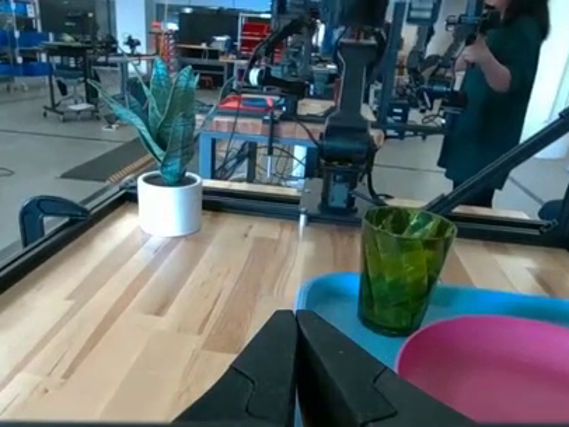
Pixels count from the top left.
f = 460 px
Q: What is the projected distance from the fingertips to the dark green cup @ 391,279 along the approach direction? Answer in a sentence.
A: The forward offset of the dark green cup @ 391,279 from the gripper's fingertips along the gripper's pointing direction is 0.310 meters.
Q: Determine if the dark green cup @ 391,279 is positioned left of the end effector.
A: nope
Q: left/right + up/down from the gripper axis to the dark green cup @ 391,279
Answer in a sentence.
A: Move the gripper 0.120 meters to the right and 0.119 meters down.
